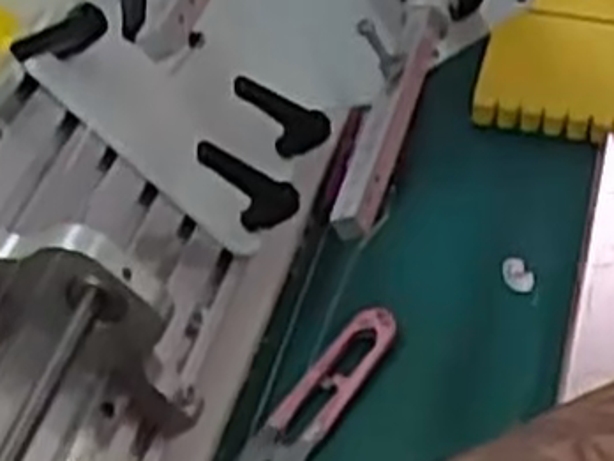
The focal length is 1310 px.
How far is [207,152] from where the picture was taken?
1.560ft

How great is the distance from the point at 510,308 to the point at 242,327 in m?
0.121

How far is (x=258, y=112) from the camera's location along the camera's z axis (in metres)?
0.529

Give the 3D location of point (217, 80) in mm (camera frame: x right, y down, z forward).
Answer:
(-35, -59, 518)

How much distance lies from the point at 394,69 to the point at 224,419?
15.6cm

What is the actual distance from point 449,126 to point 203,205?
0.581 ft

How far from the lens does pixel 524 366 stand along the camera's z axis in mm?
527

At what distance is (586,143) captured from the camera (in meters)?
0.637

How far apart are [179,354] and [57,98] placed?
10.5cm

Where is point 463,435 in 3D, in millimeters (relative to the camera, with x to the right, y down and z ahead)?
(61, 80, 515)

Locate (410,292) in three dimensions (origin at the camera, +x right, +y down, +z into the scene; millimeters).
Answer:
(44, 26, 562)

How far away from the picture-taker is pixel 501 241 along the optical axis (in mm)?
586

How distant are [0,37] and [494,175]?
0.248 meters

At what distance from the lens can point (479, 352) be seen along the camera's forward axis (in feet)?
1.787

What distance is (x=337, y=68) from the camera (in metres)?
0.552

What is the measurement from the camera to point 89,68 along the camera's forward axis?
49.1 cm

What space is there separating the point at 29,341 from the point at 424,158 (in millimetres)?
248

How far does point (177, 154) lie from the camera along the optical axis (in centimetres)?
50.1
